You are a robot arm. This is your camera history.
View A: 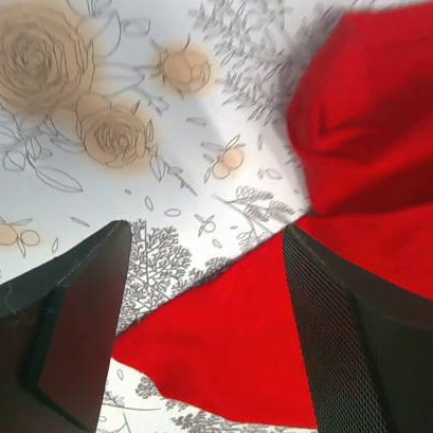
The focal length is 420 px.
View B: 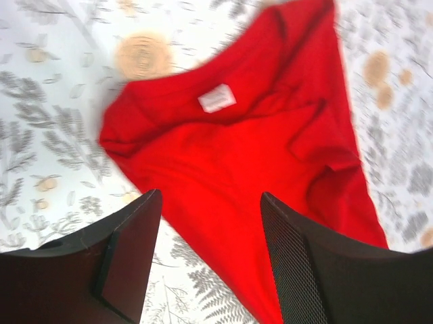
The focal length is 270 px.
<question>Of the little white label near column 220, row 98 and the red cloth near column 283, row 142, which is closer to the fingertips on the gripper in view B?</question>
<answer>the little white label</answer>
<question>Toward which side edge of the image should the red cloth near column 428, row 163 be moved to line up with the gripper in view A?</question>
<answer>left</answer>
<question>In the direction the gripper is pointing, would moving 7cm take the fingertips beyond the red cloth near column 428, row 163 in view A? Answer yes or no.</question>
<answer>yes</answer>
